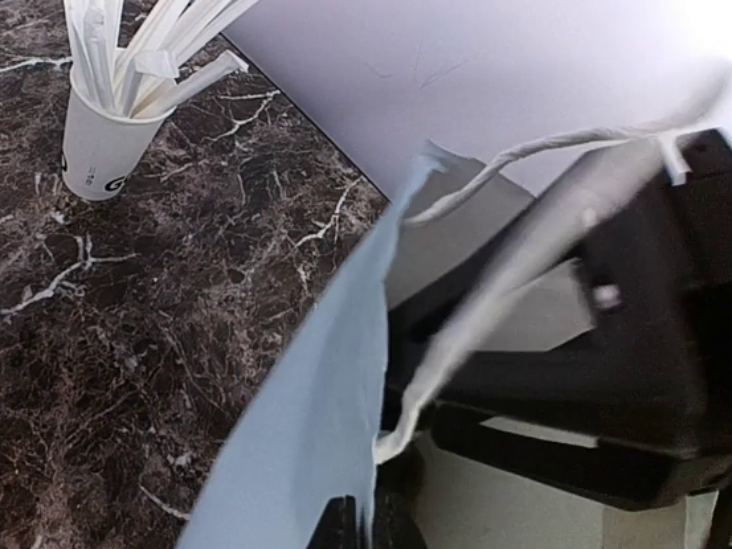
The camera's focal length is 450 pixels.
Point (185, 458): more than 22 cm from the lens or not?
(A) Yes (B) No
A

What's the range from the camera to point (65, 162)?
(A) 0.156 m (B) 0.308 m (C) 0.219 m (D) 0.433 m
B

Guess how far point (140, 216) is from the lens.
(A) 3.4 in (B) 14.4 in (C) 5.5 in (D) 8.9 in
B

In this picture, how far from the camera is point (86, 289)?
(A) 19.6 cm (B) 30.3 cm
B

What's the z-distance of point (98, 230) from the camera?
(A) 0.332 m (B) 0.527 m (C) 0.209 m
A

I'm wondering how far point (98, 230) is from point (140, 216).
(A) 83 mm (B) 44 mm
B

